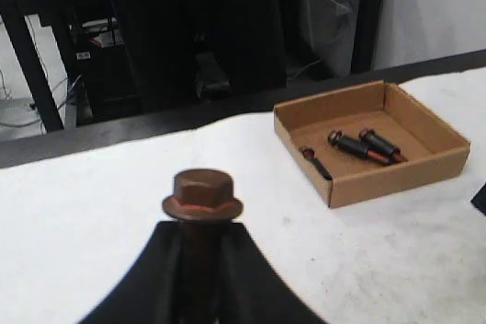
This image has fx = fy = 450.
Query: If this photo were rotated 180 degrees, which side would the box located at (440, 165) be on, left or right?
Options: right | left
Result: left
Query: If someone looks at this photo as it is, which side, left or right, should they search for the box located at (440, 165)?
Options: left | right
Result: right
